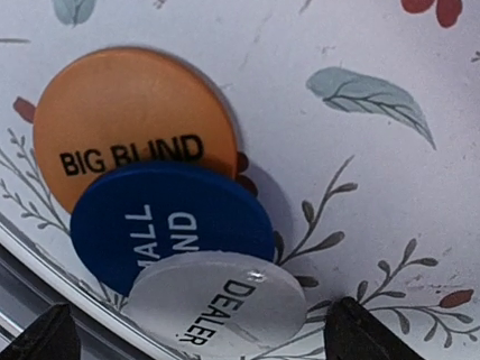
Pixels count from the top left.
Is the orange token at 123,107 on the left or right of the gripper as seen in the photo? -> Looks like left.
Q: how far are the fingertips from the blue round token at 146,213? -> Roughly 1.5 inches.
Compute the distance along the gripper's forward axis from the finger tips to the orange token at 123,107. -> Roughly 0.5 inches.
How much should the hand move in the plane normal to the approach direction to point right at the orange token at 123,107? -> Shift 0.7 inches left and 2.2 inches up.
